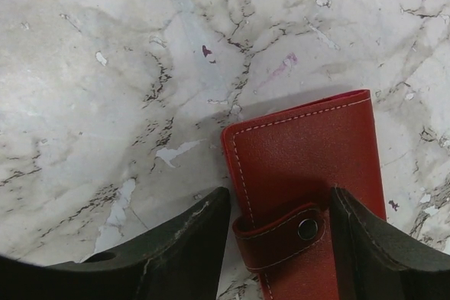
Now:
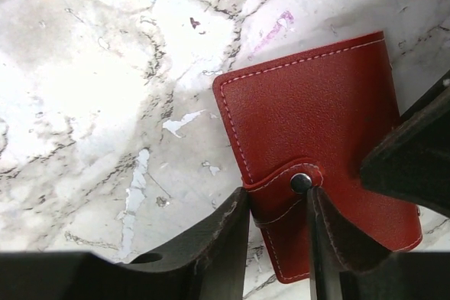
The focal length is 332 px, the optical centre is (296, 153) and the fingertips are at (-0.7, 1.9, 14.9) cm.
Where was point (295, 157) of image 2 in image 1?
[301, 203]
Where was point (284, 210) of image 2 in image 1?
[287, 255]
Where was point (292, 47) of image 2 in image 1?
[294, 85]
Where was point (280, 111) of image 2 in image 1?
[287, 160]
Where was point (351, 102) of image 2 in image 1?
[345, 153]
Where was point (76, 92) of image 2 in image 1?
[55, 109]
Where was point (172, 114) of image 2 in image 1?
[169, 142]
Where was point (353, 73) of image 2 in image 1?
[347, 127]
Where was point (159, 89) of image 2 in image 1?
[158, 114]
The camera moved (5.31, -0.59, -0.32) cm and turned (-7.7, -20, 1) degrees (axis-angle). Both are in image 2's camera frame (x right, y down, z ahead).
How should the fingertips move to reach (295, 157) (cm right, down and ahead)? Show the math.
Match in image 1: (301, 203)
Lens distortion: small
Corrected for the turn = (301, 203) rotated by (7.7, 20, -1) degrees = (422, 158)
Shift in x = 422 − 295 = 127 px
Pixels from centre = 422 − 296 = 126 px
Depth = (focal length × move right − pixels from centre × move ahead) / shift = (332 × 5.31 − 126 × (-0.32)) / 127 = (1762.92 − (-40.32)) / 127 = 1803.24 / 127 = 14.2 cm
Right of the camera = (x − centre x) × depth / focal length = (295 − 296) × 14.2 / 332 = 0.0 cm
Down from the camera = (y − centre y) × depth / focal length = (157 − 153) × 14.2 / 332 = 0.2 cm
From the fingertips = (right, down, depth) − fingertips = (0.0, 0.2, 14.2) − (-0.7, 1.9, 14.9) = (0.7, -1.7, -0.7) cm
Between the fingers? maybe
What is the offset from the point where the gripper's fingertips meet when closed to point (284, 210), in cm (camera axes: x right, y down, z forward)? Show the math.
Match in image 1: (287, 255)
Lens distortion: small
Corrected for the turn = (287, 255) rotated by (7.7, 20, -1) degrees = (407, 211)
Shift in x = 407 − 284 = 123 px
Pixels from centre = 407 − 296 = 111 px
Depth = (focal length × move right − pixels from centre × move ahead) / shift = (332 × 5.31 − 111 × (-0.32)) / 123 = (1762.92 − (-35.52)) / 123 = 1798.44 / 123 = 14.6 cm
Right of the camera = (x − centre x) × depth / focal length = (284 − 296) × 14.6 / 332 = -0.5 cm
Down from the camera = (y − centre y) × depth / focal length = (210 − 153) × 14.6 / 332 = 2.5 cm
From the fingertips = (right, down, depth) − fingertips = (-0.5, 2.5, 14.6) − (-0.7, 1.9, 14.9) = (0.2, 0.6, -0.3) cm
Between the fingers? yes
